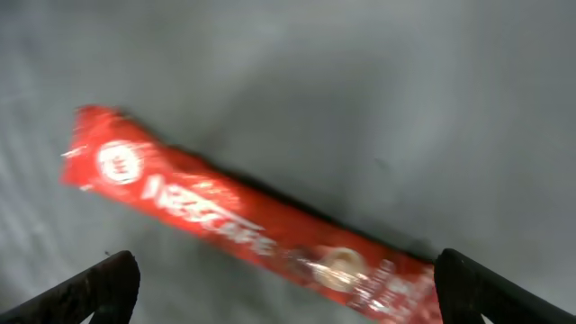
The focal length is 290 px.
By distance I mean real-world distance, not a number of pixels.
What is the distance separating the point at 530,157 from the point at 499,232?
3.1 centimetres

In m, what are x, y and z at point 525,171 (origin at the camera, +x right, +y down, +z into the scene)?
(0.084, 0.003, 0.103)

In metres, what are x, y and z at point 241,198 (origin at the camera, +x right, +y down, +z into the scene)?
(-0.017, 0.012, 0.101)

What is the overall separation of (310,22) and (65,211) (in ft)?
0.42

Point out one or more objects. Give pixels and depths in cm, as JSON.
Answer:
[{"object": "round white emblem", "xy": [121, 162], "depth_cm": 10.0}]

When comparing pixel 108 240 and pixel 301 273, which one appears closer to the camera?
pixel 301 273

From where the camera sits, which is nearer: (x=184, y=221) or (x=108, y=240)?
(x=184, y=221)

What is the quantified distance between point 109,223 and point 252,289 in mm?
67

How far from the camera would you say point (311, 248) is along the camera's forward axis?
102 millimetres

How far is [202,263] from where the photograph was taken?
0.409 ft

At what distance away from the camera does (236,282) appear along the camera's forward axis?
125 mm

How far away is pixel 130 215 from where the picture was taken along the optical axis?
0.398 feet

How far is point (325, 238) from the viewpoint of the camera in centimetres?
10.3

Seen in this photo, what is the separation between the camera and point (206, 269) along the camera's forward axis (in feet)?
0.41

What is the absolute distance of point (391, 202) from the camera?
10.9 cm

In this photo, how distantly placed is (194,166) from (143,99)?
30 millimetres

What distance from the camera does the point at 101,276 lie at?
0.08 meters

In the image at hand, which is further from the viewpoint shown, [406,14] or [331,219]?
[331,219]
